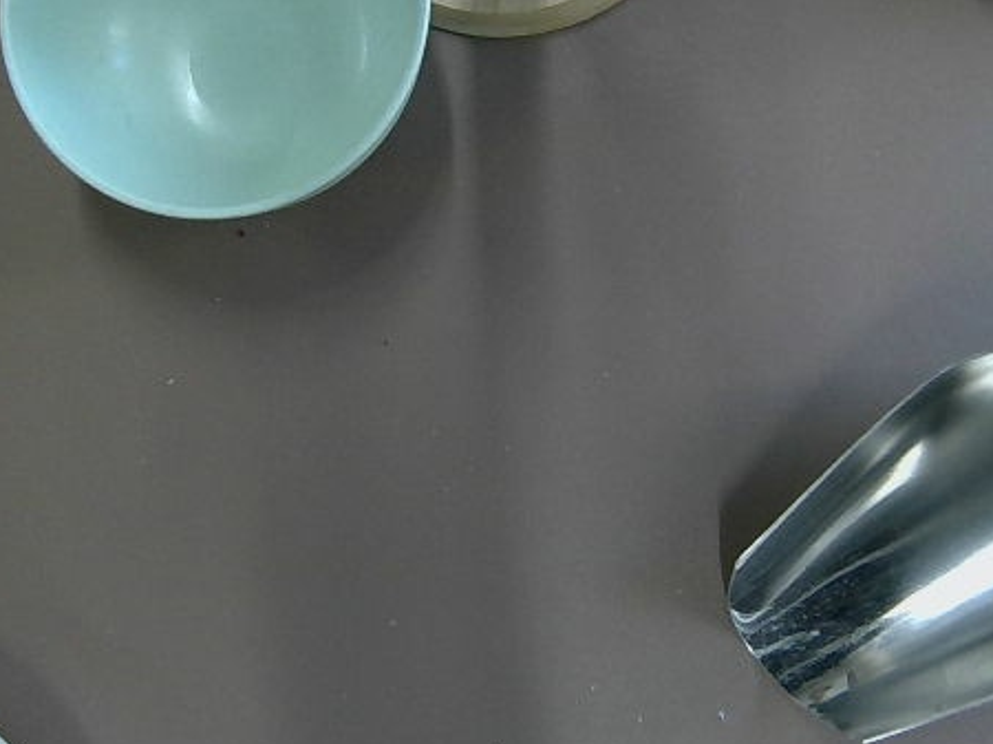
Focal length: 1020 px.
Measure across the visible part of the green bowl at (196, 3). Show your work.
Actual size ≈ 13.3 cm
Edges: (1, 3), (429, 3)
Size in the image = 429 − 1 = 428 px
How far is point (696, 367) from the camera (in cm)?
35.1
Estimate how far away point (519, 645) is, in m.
0.349
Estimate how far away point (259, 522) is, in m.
0.358
